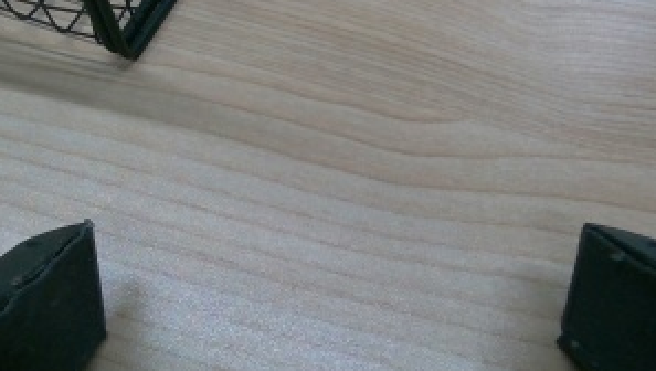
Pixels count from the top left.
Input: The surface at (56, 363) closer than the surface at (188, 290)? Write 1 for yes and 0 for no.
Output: 1
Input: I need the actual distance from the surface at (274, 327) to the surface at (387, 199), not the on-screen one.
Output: Approx. 1.5 in.
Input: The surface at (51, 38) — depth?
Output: Approx. 5.1 in.
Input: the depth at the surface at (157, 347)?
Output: Approx. 3.6 in.
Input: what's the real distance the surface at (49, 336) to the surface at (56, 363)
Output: Approx. 0.2 in.
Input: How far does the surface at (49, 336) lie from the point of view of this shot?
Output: Approx. 2.5 in.
